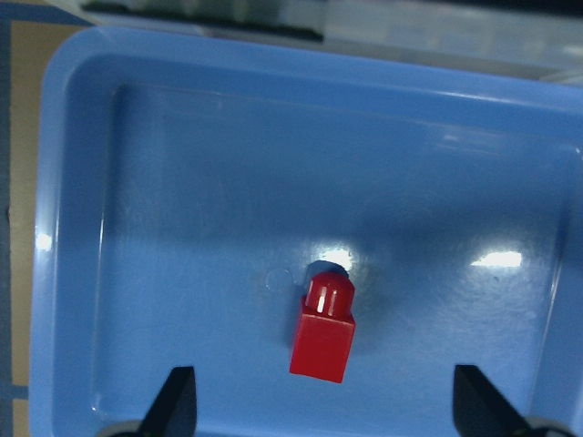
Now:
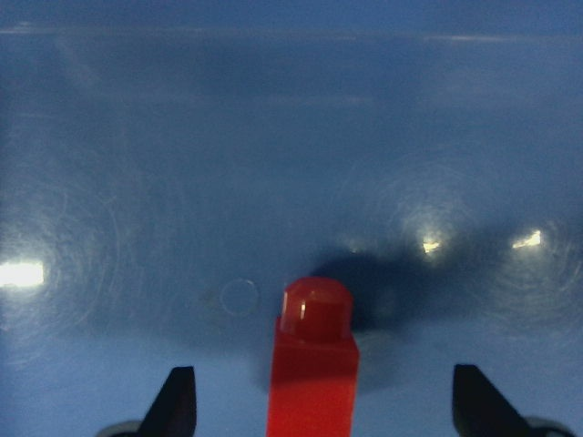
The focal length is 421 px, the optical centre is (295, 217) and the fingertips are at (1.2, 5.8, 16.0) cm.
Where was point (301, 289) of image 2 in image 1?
[323, 280]
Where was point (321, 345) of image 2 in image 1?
[332, 317]
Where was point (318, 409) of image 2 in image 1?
[326, 359]
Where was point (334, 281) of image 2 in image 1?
[344, 277]
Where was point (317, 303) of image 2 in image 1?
[332, 290]
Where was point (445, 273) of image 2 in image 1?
[418, 280]
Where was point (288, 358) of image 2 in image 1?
[309, 323]
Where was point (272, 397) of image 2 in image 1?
[296, 347]
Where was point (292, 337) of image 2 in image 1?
[313, 310]
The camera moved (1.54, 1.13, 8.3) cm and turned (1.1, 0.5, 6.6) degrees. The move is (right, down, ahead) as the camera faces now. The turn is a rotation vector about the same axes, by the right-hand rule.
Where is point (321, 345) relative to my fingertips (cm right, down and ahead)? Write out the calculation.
Same point in image 1: (332, 317)
Lens distortion: small
Without the rotation = (332, 317) rotated by (-1.1, -0.5, -6.6) degrees = (340, 321)
Shift in y = 321 - 345 = -24 px
Pixels from centre = 321 - 217 = 104 px
Depth = (focal length * move down - pixels from centre * move ahead) / shift = (421 * 1.13 - 104 * 8.3) / (-24) = (475.73 - 863.2) / (-24) = -387.47 / (-24) = 16.1 cm
Right of the camera = (x - centre x) * depth / focal length = (321 - 295) * 16.1 / 421 = 1.0 cm
Down from the camera = (y - centre y) * depth / focal length = (345 - 217) * 16.1 / 421 = 4.9 cm
From the fingertips = (right, down, depth) - fingertips = (1.0, 4.9, 16.1) - (1.2, 5.8, 16.0) = (-0.2, -0.9, 0.1) cm
Between the fingers? yes
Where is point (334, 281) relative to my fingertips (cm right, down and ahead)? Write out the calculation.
Same point in image 1: (344, 277)
Lens distortion: small, but the parallax is too slight for a reliable depth
Depth ~ 17.0 cm
Right of the camera = (x - centre x) * depth / focal length = (334 - 295) * 17.0 / 421 = 1.6 cm
Down from the camera = (y - centre y) * depth / focal length = (281 - 217) * 17.0 / 421 = 2.6 cm
From the fingertips = (right, down, depth) - fingertips = (1.6, 2.6, 17.0) - (1.2, 5.8, 16.0) = (0.4, -3.2, 1.0) cm
Between the fingers? no
